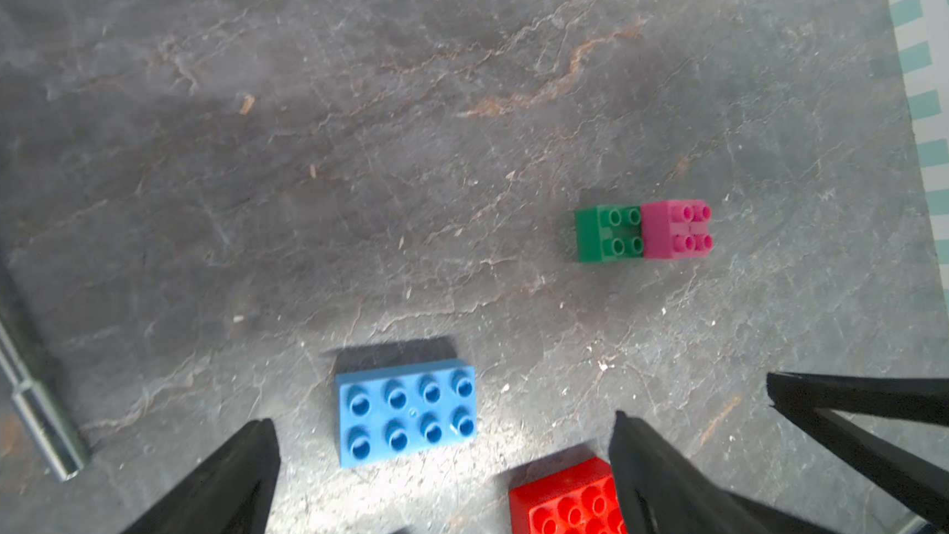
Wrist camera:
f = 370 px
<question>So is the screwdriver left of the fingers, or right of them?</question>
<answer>left</answer>
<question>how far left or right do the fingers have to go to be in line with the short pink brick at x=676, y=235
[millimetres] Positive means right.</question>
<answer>137</answer>
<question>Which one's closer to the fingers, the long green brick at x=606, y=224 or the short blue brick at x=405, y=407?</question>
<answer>short blue brick</answer>
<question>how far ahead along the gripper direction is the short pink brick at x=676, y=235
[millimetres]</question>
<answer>127</answer>
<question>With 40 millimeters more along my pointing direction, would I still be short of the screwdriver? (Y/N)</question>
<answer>N</answer>
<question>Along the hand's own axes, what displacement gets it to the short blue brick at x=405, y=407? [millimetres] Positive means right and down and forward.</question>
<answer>-14, 45, 49</answer>
